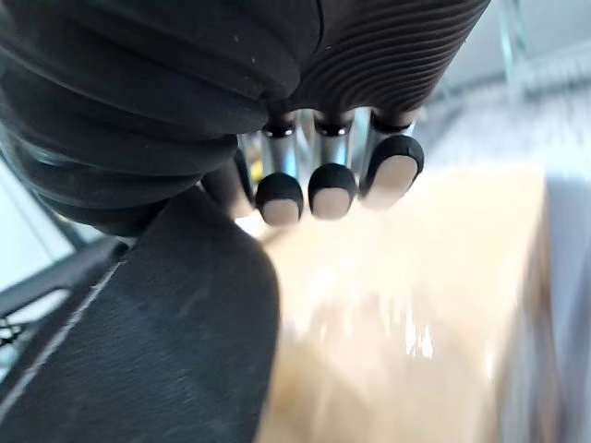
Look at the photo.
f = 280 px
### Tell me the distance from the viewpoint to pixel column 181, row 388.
Approx. 2.8 in

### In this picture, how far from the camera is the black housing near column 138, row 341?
Approx. 2.6 in

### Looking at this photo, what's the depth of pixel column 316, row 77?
Approx. 2.9 in

